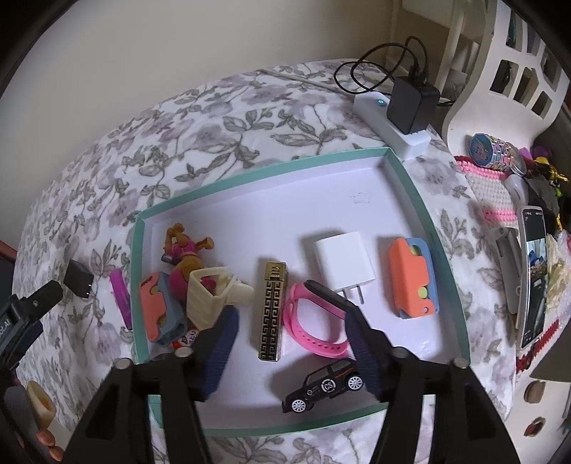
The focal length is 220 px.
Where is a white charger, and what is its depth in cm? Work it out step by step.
Position in the image: (344, 262)
Edge pixels: (323, 277), (370, 262)
Size in the image = sqrt((370 - 323)**2 + (277 - 262)**2) = 49 px
Actual size ~ 4.0 cm
Distance = focal length * actual size / size in the image = 220 * 4.0 / 49 = 18.0 cm
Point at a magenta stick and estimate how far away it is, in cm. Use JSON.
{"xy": [121, 298], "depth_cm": 20.2}
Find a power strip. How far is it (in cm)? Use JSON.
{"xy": [389, 125], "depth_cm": 21.9}
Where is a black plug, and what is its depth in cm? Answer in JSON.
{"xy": [410, 103], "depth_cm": 16.9}
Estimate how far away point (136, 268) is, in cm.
19.3
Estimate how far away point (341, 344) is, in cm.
16.2
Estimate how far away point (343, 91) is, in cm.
28.2
